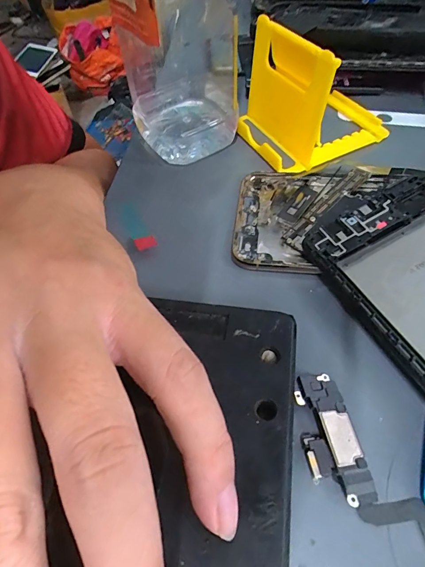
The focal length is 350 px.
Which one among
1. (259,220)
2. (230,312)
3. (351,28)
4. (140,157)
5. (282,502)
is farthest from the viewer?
(351,28)

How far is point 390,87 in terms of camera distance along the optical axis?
0.249 metres

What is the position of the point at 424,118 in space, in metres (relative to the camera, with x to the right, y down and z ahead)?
(0.140, -0.109, 0.229)

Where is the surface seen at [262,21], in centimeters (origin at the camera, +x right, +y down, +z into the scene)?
(2.9, -15.3, 20.2)

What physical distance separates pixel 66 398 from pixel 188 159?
0.592 ft

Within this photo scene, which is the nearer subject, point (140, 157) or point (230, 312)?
point (230, 312)

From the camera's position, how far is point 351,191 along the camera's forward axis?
0.604ft

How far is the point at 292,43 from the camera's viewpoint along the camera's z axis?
7.17 inches

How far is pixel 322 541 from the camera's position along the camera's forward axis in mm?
111

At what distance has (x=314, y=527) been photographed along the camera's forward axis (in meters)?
0.113

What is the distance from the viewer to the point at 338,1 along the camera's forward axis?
27.7cm

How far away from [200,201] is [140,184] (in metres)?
0.043

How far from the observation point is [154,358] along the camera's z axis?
0.096 metres

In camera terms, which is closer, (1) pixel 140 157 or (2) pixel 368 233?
(2) pixel 368 233

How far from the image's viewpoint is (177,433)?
0.096m

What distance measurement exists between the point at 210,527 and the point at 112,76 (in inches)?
73.19

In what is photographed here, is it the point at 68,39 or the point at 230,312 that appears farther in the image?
the point at 68,39

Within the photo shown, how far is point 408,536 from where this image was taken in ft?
0.361

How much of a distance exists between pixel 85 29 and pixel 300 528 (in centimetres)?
195.0

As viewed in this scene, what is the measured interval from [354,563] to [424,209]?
143 mm

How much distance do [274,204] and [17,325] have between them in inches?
5.82

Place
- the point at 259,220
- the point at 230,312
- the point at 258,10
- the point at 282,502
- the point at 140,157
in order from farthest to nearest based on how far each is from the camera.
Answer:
the point at 258,10 → the point at 140,157 → the point at 259,220 → the point at 230,312 → the point at 282,502

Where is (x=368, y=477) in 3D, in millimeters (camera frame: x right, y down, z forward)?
(53, 65, 117)
